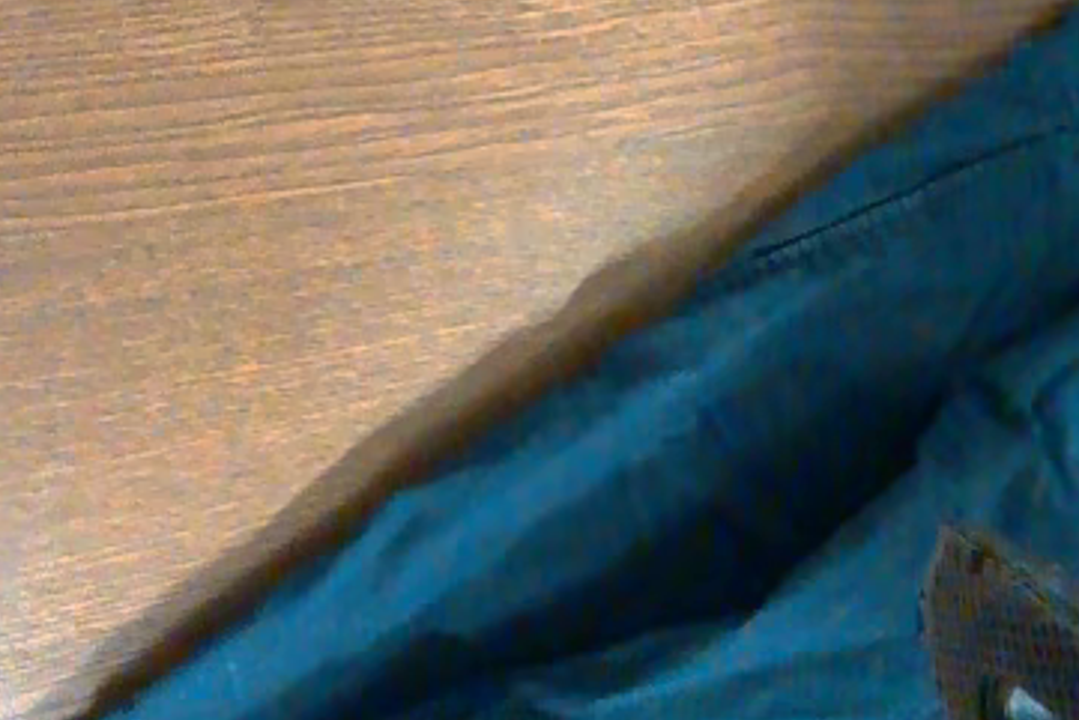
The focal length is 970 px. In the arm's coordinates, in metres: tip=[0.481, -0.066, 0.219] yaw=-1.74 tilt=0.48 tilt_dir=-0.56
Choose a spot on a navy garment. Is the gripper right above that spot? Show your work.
Navy garment: at (1050, 348)
Spot straight below the gripper: (321, 330)
Gap right in the image ≈ 0.256 m
Gap up in the image ≈ -0.007 m
Image right, in the arm's axes = (cos(yaw), sin(yaw)) = (cos(-1.74), sin(-1.74)) = (-0.168, -0.986)
Image up, in the arm's axes = (-sin(yaw), cos(yaw)) = (0.986, -0.168)
Move = gap right × image right + gap up × image up = 0.256 × (-0.168, -0.986) + (-0.007) × (0.986, -0.168) = (-0.050, -0.251) m
New position = tip + move = (0.481, -0.066) + (-0.050, -0.251) = (0.431, -0.317) m
Distance to move = √((-0.050)² + (-0.251)²) = 0.256 m
Lined up (within 0.02 m)? 0.256 ≥ 0.02, so no
